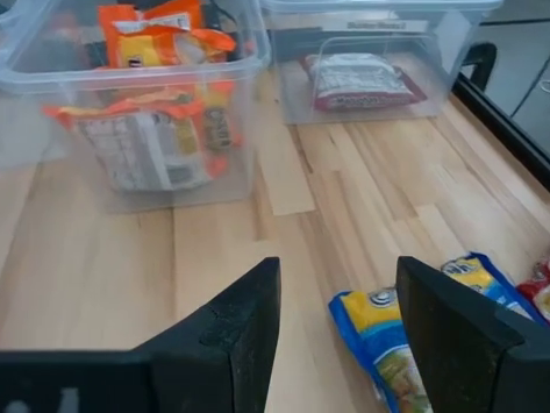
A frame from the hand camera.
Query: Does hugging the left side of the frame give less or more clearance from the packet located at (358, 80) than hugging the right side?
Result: more
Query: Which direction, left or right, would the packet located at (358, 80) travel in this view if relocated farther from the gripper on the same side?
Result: right
